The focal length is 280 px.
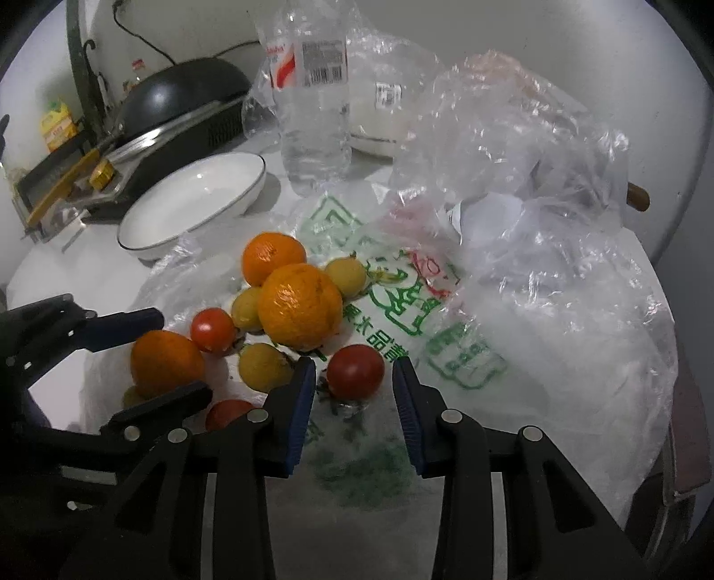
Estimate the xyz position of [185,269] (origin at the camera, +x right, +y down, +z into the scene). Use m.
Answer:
(-0.109, -0.015, 0.155)

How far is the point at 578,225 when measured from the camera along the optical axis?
4.38 inches

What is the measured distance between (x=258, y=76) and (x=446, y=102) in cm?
27.1

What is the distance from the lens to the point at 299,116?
0.191 metres

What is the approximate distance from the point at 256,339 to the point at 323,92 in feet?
0.629

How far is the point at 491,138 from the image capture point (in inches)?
4.98

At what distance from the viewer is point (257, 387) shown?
0.124 meters

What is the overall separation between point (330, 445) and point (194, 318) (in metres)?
0.105

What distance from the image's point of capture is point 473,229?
0.136 meters

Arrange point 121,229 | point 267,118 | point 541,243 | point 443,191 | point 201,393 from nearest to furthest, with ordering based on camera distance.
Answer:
point 201,393 < point 541,243 < point 443,191 < point 121,229 < point 267,118

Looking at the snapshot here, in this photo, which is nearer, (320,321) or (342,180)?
(320,321)

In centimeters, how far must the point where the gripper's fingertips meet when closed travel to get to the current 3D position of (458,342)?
6.0

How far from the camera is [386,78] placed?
0.780 feet

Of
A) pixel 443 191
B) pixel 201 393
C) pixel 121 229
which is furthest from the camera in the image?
pixel 121 229

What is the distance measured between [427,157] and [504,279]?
3.62 inches

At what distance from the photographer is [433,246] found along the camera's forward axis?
14.9 centimetres

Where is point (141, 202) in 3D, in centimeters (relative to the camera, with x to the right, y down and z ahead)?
(-25.4, -10.7, 24.4)

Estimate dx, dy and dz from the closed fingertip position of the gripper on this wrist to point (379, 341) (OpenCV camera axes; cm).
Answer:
(1.4, -0.9, 2.4)

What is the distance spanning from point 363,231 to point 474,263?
0.259ft

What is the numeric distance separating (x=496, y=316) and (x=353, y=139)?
23.8cm

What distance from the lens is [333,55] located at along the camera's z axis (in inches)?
6.14

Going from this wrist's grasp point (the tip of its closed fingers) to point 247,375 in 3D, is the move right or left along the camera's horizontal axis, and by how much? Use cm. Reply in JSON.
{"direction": "left", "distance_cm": 5.3}

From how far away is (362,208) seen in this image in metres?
0.188

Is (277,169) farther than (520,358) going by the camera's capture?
Yes

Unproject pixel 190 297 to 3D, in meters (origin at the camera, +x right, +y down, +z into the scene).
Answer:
(-0.113, 0.004, 0.168)

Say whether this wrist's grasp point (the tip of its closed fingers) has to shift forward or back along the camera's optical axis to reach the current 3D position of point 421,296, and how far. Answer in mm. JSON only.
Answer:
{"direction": "forward", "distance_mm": 37}
